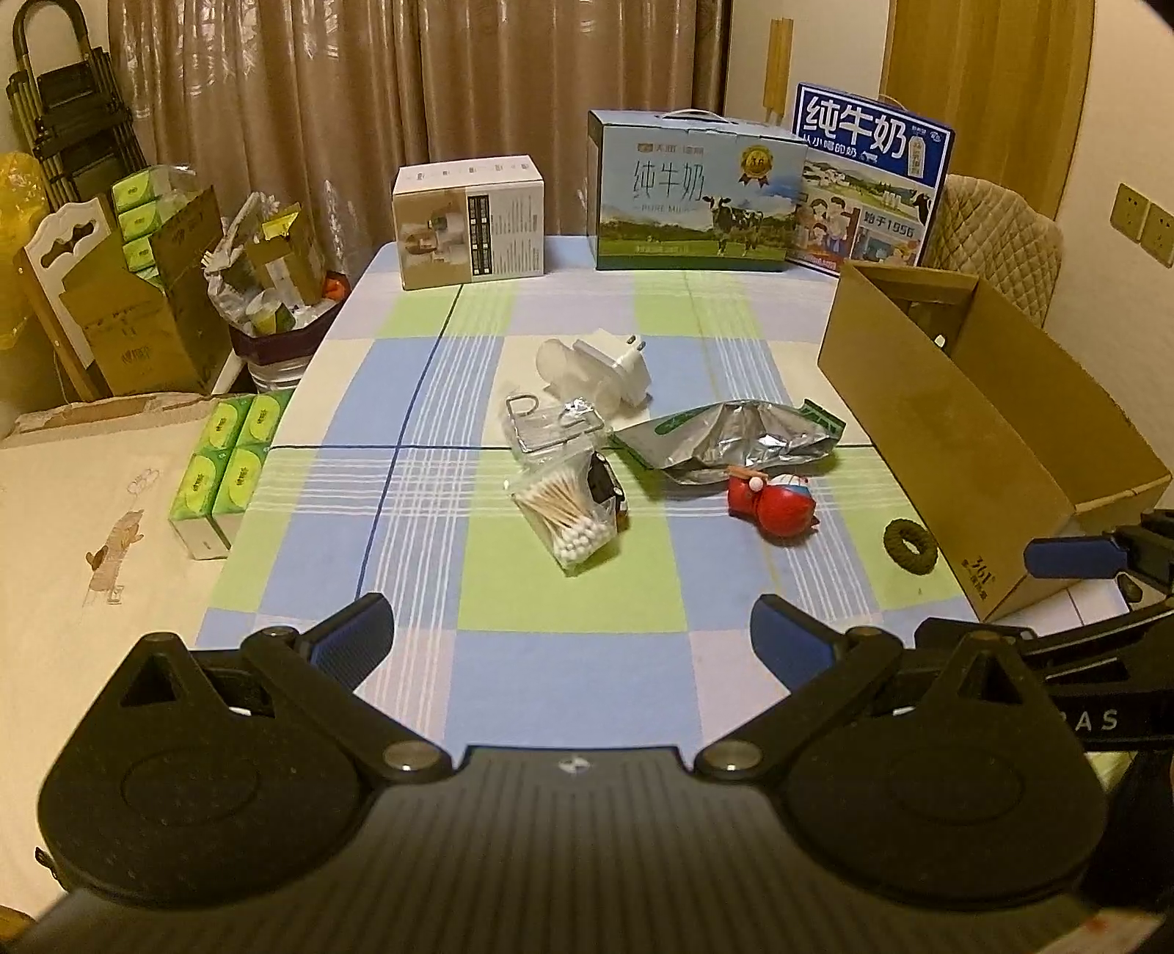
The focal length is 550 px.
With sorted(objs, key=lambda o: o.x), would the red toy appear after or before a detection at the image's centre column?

after

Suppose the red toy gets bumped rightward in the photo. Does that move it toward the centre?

no

